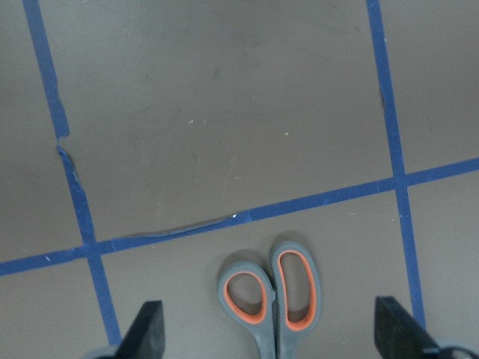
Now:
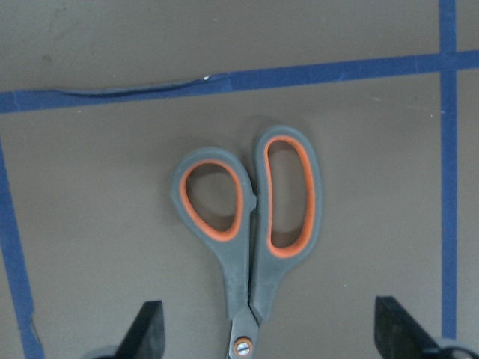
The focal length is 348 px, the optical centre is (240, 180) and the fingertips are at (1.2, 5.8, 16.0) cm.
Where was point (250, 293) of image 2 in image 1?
[276, 357]
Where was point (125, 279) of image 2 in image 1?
[190, 355]
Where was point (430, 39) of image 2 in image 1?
[385, 168]
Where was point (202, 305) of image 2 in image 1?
out of view
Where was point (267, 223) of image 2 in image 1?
[284, 308]
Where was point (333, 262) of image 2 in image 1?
[334, 327]
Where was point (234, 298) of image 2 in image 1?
out of view
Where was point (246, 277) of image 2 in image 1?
[273, 347]
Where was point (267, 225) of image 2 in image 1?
[284, 309]
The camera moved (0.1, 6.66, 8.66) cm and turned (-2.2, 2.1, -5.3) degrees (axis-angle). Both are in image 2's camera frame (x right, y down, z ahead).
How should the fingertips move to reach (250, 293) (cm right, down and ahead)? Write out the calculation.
In image 1: (276, 357)
Lens distortion: small
Corrected for the turn = (276, 357) rotated by (2.2, -2.1, 5.3) degrees = (247, 342)
Disparity in y = 342 − 293 = 49 px
Pixels from centre = 342 − 180 = 162 px
Depth = (focal length × move down − pixels from centre × move ahead) / disparity = (348 × 6.66 − 162 × 8.66) / 49 = (2317.68 − 1402.92) / 49 = 914.76 / 49 = 18.7 cm
Right of the camera = (x − centre x) × depth / focal length = (250 − 240) × 18.7 / 348 = 0.5 cm
Down from the camera = (y − centre y) × depth / focal length = (293 − 180) × 18.7 / 348 = 6.1 cm
From the fingertips = (right, down, depth) − fingertips = (0.5, 6.1, 18.7) − (1.2, 5.8, 16.0) = (-0.7, 0.3, 2.7) cm
Between the fingers? no
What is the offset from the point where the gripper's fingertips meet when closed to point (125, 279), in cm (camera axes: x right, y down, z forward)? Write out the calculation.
In image 1: (190, 355)
Lens distortion: small
Corrected for the turn = (190, 355) rotated by (2.2, -2.1, 5.3) degrees = (163, 334)
Disparity in y = 334 − 279 = 55 px
Pixels from centre = 334 − 180 = 154 px
Depth = (focal length × move down − pixels from centre × move ahead) / disparity = (348 × 6.66 − 154 × 8.66) / 55 = (2317.68 − 1333.64) / 55 = 984.04 / 55 = 17.9 cm
Right of the camera = (x − centre x) × depth / focal length = (125 − 240) × 17.9 / 348 = -5.9 cm
Down from the camera = (y − centre y) × depth / focal length = (279 − 180) × 17.9 / 348 = 5.1 cm
From the fingertips = (right, down, depth) − fingertips = (-5.9, 5.1, 17.9) − (1.2, 5.8, 16.0) = (-7.1, -0.7, 1.9) cm
Between the fingers? no
